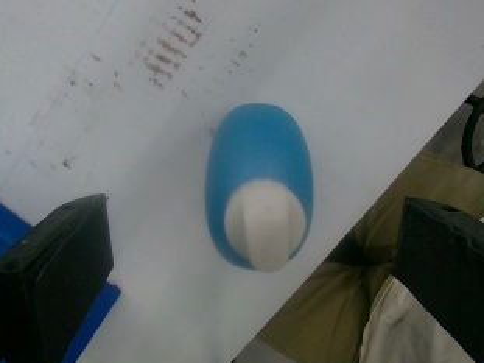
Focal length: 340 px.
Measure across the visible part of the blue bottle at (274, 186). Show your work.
Real size ≈ 4.9 cm
Edge pixels: (207, 186), (312, 186)
Size in pixels = 312 − 207 = 105 px
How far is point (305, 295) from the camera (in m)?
0.491
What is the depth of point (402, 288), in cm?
43.6
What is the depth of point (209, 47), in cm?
30.1
